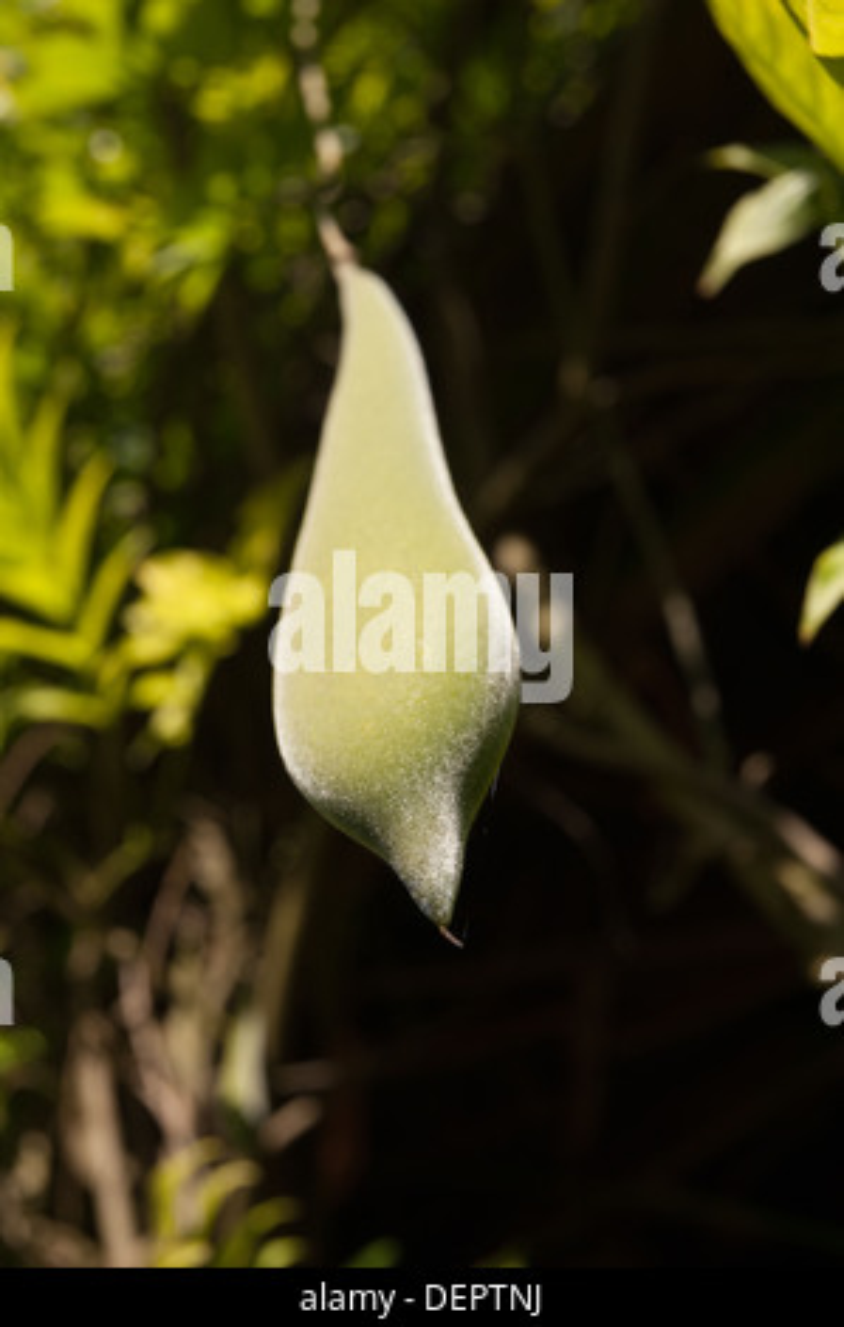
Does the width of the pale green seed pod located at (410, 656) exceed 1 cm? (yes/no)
yes
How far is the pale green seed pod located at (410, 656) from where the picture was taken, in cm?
26.7 cm
